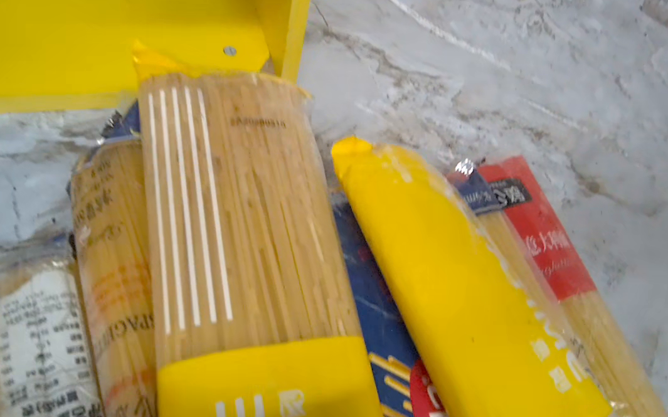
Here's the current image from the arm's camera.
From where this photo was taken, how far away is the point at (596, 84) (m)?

0.452 metres.

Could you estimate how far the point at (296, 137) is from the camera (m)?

0.208 metres.

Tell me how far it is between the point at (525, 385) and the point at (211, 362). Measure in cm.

12.3 centimetres.

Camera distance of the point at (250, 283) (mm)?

158 millimetres.

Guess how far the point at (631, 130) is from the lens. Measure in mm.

424 millimetres.

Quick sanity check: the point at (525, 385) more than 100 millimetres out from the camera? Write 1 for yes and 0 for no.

1

